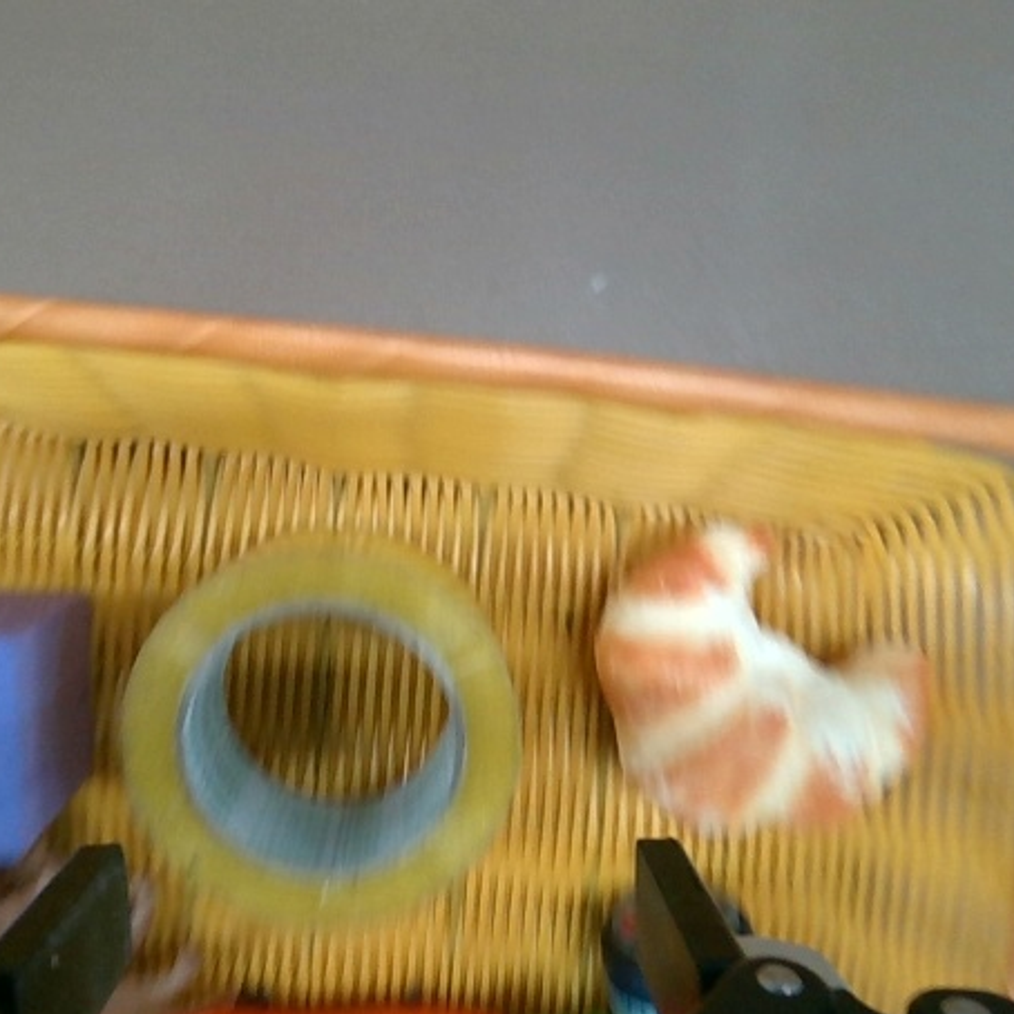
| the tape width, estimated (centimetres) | 10.8 |
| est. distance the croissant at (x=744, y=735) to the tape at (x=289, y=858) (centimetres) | 13.4 |
